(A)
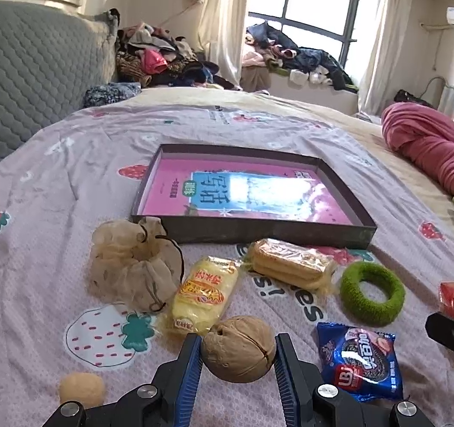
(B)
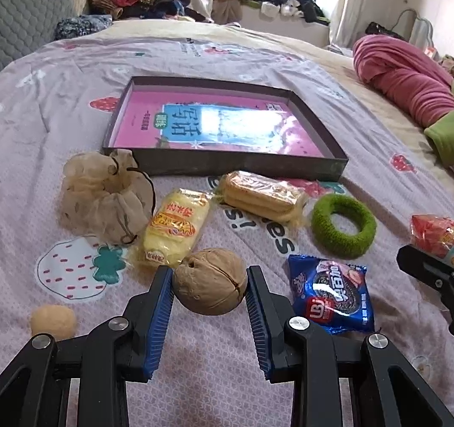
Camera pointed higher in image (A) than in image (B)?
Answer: yes
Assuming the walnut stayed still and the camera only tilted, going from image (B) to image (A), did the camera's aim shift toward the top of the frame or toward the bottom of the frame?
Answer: toward the top of the frame
